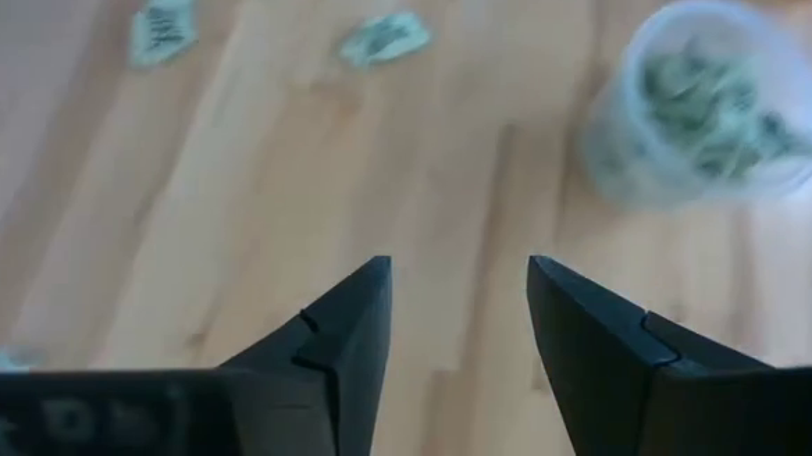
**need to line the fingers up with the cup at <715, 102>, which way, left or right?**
Right, as far as I can tell.

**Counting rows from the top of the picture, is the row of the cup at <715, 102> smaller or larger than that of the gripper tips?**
The row number is smaller for the cup at <715, 102>.

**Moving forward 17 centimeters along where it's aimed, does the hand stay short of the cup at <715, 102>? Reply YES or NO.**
NO

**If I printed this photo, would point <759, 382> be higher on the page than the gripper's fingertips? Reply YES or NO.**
NO.

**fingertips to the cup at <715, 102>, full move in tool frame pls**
You'd move 12.8 centimeters to the right, 2.5 centimeters up and 12.3 centimeters forward.

